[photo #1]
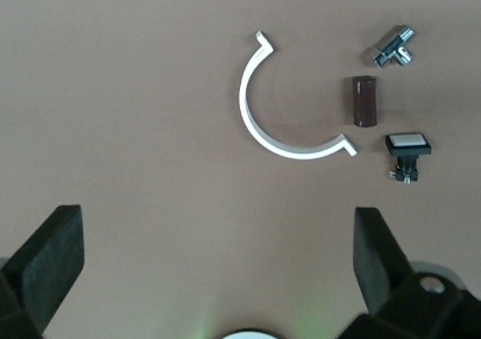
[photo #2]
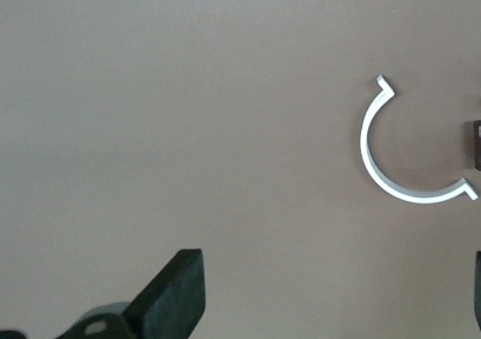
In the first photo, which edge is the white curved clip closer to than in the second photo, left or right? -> left
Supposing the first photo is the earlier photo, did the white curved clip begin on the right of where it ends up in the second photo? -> no
